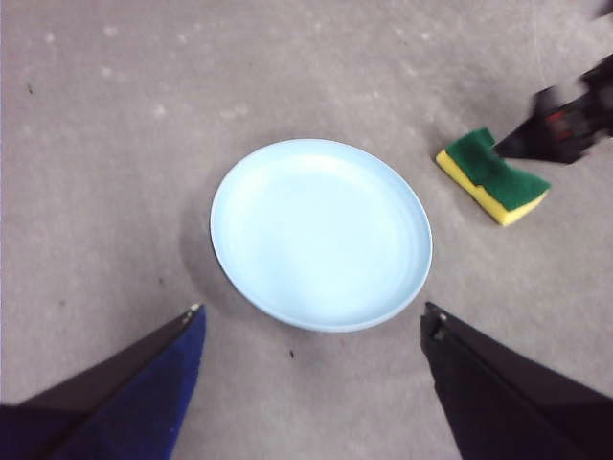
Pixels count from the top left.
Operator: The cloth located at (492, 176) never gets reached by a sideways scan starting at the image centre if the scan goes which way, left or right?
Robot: left
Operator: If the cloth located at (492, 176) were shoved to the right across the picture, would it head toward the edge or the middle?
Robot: the edge
